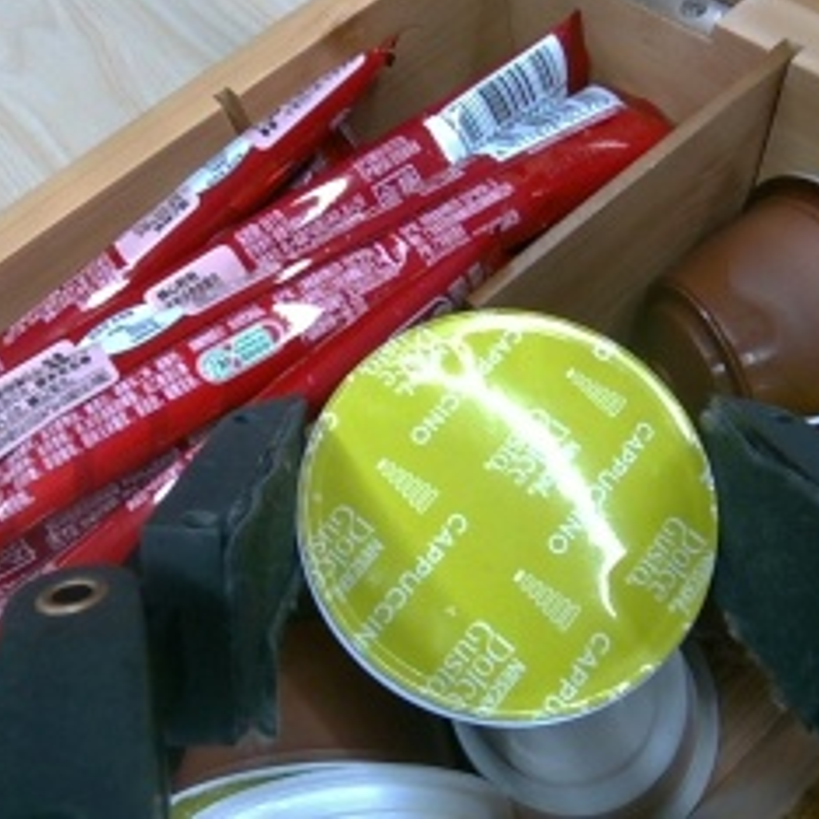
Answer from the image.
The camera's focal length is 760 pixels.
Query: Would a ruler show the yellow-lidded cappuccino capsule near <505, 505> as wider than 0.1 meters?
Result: nope
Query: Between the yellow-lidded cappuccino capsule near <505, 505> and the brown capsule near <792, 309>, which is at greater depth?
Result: the brown capsule
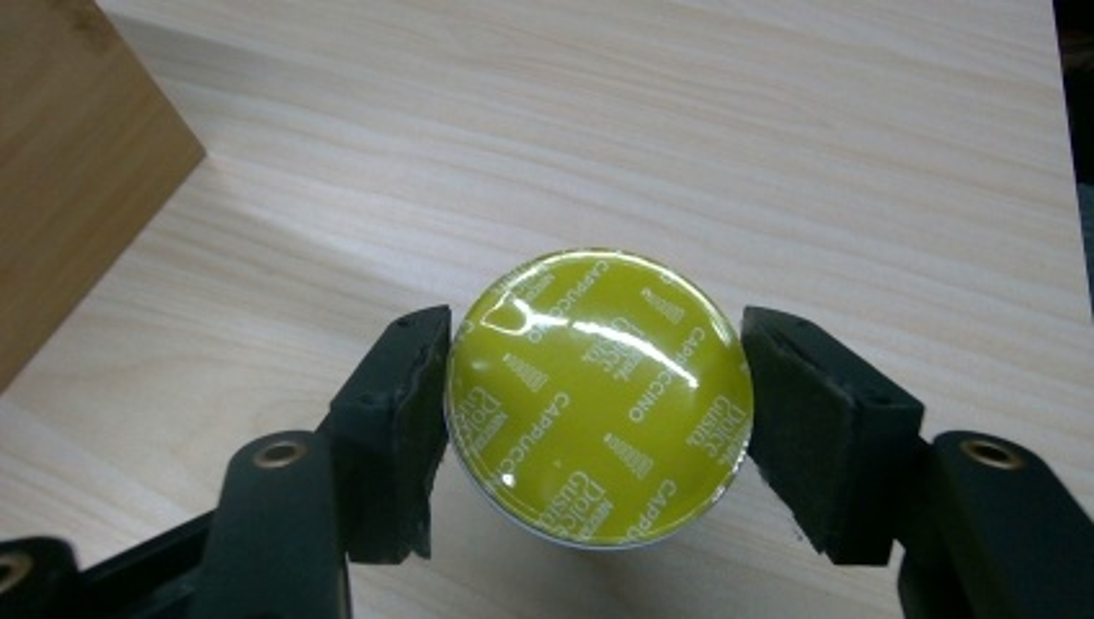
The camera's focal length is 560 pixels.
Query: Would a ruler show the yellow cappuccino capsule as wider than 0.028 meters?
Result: yep
